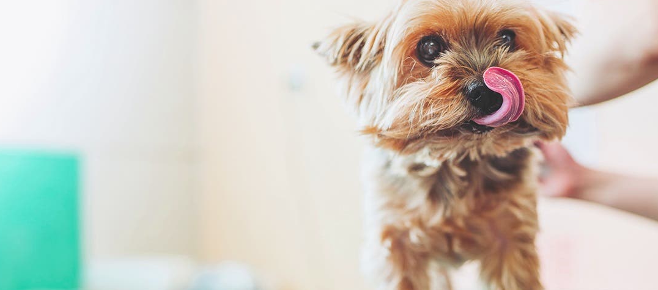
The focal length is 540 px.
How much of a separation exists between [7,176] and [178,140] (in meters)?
0.83

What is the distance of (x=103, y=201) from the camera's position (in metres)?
2.03

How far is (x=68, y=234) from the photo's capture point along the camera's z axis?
5.04 ft

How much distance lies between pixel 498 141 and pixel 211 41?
56.6 inches

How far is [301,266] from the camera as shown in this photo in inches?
59.0

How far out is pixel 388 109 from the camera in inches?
13.6

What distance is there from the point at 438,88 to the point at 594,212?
0.86 meters

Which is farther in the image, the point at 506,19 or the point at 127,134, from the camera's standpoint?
the point at 127,134

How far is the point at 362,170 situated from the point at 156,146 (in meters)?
1.87

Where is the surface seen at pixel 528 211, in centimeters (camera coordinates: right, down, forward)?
(15, 5, 40)

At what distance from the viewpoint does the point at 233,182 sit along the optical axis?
192 cm

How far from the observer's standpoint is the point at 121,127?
2.09 metres

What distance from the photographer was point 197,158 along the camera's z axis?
7.40 ft

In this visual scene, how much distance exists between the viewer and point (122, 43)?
2.08 m

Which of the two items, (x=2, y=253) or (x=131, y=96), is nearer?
(x=2, y=253)

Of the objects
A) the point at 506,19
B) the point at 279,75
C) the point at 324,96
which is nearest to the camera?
the point at 506,19

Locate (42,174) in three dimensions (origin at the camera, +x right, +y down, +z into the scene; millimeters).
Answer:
(-801, 82, 1504)

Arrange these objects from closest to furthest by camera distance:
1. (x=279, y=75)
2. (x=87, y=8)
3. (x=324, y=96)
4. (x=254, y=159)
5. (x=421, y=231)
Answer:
(x=421, y=231) → (x=324, y=96) → (x=279, y=75) → (x=254, y=159) → (x=87, y=8)

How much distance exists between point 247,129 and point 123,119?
0.69m

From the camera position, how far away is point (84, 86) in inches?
78.1

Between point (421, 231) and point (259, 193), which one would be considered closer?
point (421, 231)

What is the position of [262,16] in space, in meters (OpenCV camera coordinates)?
(-0.12, -0.23, 0.94)

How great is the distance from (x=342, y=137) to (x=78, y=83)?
151 centimetres
